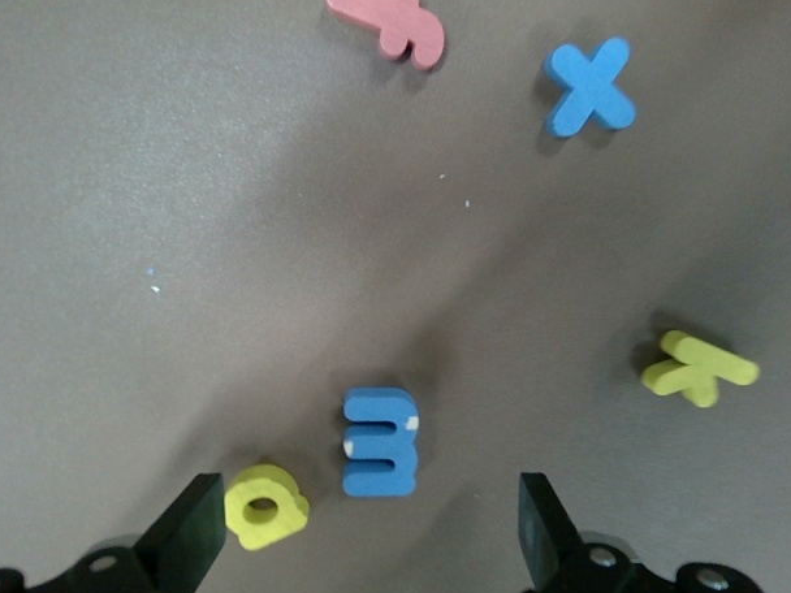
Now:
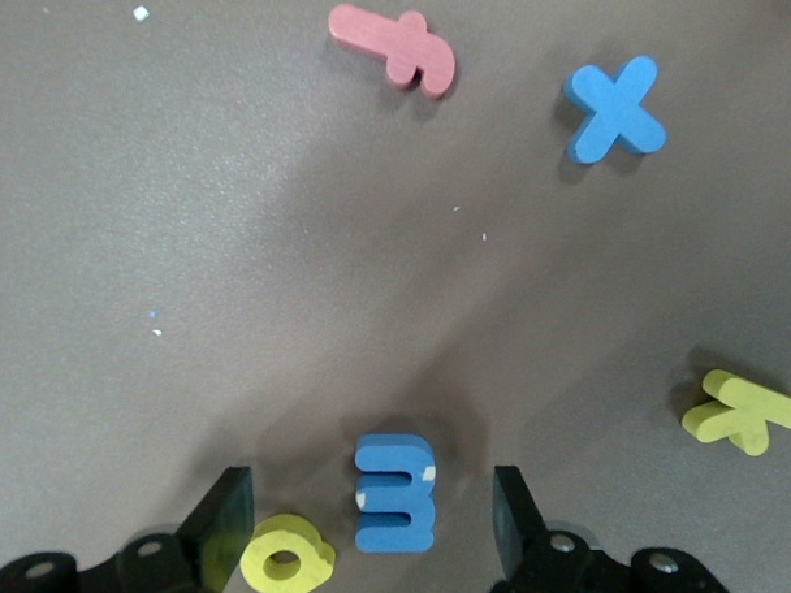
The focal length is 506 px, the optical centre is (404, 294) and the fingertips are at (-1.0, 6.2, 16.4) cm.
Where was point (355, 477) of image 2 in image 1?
[343, 427]
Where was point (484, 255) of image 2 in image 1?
[466, 221]
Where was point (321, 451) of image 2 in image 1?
[310, 404]
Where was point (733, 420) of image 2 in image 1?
[686, 376]
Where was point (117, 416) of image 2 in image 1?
[116, 370]
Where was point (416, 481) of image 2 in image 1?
[401, 431]
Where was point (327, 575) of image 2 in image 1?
[301, 524]
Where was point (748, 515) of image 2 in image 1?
[697, 462]
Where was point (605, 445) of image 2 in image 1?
[573, 399]
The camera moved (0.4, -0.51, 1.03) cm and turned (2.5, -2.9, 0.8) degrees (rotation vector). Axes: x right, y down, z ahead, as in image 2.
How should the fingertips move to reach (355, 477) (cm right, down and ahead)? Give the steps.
Same point in image 1: (343, 427)
Lens distortion: small
With the camera's turn undone = (343, 427) rotated by (-2.5, 2.9, -0.8) degrees = (370, 451)
Parallax in y = 451 − 477 = -26 px
Pixels from centre = 451 − 294 = 157 px
Depth = (focal length × move down − pixels from centre × move ahead) / parallax = (506 × (-0.51) − 157 × 1.03) / (-26) = (-258.06 − 161.71) / (-26) = -419.77 / (-26) = 16.1 cm
Right of the camera = (x − centre x) × depth / focal length = (355 − 404) × 16.1 / 506 = -1.6 cm
Down from the camera = (y − centre y) × depth / focal length = (477 − 294) × 16.1 / 506 = 5.8 cm
From the fingertips = (right, down, depth) − fingertips = (-1.6, 5.8, 16.1) − (-1.0, 6.2, 16.4) = (-0.6, -0.4, -0.3) cm
Is that point where the fingertips would close? yes
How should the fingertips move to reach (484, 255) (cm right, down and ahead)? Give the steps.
Same point in image 1: (466, 221)
Lens distortion: small, but the point shifts too little to triangulate reliably
Depth ≈ 14.5 cm
Right of the camera = (x − centre x) × depth / focal length = (484 − 404) × 14.5 / 506 = 2.3 cm
Down from the camera = (y − centre y) × depth / focal length = (255 − 294) × 14.5 / 506 = -1.1 cm
From the fingertips = (right, down, depth) − fingertips = (2.3, -1.1, 14.5) − (-1.0, 6.2, 16.4) = (3.3, -7.3, -1.9) cm
Is that point where the fingertips would close? no
